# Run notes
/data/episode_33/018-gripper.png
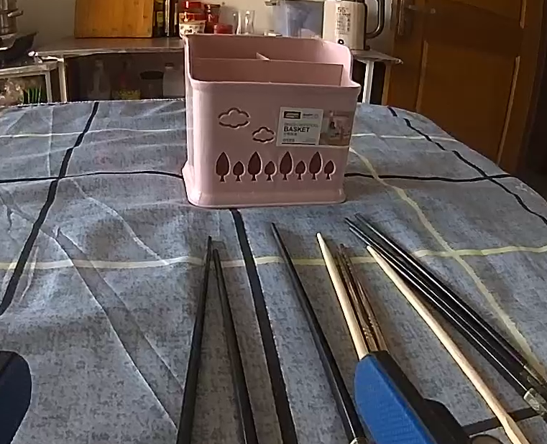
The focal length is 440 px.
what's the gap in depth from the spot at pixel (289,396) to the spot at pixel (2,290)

1.4 in.

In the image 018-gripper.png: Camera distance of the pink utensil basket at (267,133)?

14.4 in.

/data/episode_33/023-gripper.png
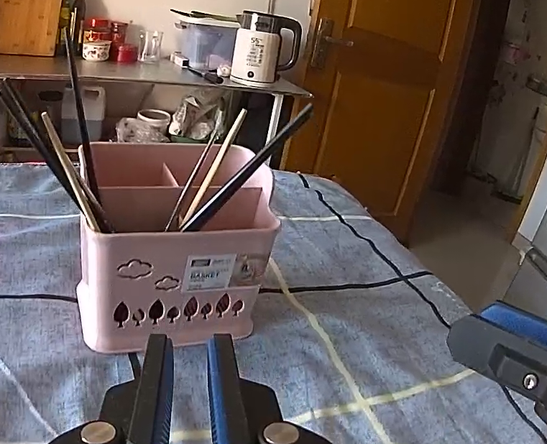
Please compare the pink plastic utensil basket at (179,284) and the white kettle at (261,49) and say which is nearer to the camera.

The pink plastic utensil basket.

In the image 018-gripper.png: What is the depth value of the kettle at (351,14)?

51.4 in.

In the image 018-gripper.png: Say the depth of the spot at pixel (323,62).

16.9 in.

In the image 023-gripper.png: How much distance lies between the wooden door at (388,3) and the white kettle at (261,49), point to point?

23.4 in.

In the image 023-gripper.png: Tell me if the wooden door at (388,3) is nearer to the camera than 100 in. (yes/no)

Yes.

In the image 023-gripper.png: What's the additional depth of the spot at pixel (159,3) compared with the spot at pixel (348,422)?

46.7 in.

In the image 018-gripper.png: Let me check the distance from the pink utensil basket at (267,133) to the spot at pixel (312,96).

1.9 in.

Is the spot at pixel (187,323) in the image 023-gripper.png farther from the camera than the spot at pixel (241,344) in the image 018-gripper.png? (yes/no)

Yes.

